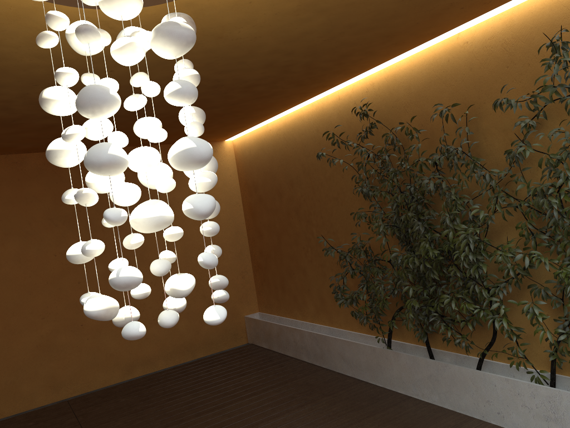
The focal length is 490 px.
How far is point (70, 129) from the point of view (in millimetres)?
1680

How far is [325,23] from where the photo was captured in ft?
10.4

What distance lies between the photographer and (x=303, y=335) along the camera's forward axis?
591 centimetres

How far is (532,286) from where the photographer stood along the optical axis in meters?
3.43

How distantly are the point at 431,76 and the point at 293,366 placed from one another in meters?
3.59

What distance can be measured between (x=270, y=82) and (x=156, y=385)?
3.82 meters

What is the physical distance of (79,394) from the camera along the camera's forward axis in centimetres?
605

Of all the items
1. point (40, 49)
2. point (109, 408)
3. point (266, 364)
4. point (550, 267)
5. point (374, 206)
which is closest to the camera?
point (40, 49)

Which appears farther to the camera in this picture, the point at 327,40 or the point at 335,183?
the point at 335,183

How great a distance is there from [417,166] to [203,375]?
142 inches

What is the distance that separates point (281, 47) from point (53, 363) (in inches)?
186

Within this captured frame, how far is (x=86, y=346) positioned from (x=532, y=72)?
5.64 m

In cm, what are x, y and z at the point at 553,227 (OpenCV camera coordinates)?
(175, 9, 322)

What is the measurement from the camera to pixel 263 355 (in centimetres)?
648

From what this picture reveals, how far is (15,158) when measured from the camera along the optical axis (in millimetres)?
5884

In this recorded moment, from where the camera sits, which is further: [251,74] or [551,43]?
[251,74]

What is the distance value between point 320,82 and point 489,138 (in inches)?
66.8

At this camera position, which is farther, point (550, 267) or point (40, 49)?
point (550, 267)

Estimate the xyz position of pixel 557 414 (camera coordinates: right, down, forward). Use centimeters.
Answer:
(181, 133, 329)

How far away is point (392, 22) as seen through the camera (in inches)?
132

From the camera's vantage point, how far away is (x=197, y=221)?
23.0 ft

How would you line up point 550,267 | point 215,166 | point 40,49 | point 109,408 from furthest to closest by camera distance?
point 109,408 > point 550,267 > point 40,49 > point 215,166

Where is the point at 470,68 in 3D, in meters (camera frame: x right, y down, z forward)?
(1.42, -1.11, 3.78)
